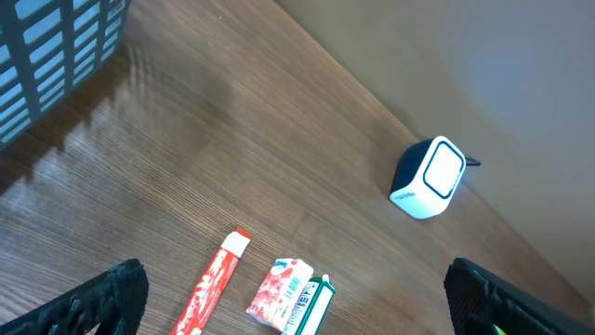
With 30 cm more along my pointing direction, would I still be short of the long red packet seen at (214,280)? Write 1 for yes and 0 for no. 0
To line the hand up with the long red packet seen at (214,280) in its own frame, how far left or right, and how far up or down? 3.6 in to the left and 7.3 in down
